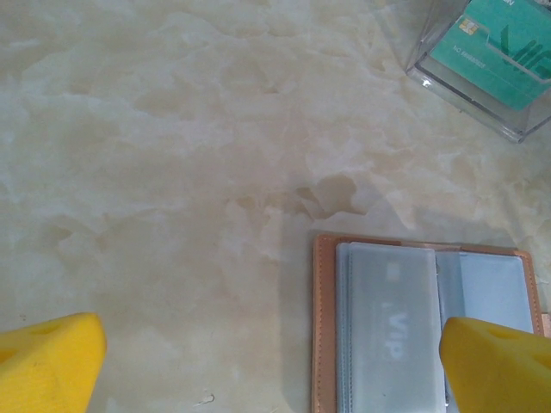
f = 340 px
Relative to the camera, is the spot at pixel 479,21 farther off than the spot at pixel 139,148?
Yes
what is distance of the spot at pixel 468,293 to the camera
20.5 cm from the camera.
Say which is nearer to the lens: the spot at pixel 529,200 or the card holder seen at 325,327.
The closer one is the card holder seen at 325,327.
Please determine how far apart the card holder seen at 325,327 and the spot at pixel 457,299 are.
8.7 cm
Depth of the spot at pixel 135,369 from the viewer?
15.9 cm, roughly.
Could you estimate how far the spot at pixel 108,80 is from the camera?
That's 19.0 cm.
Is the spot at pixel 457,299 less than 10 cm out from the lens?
No
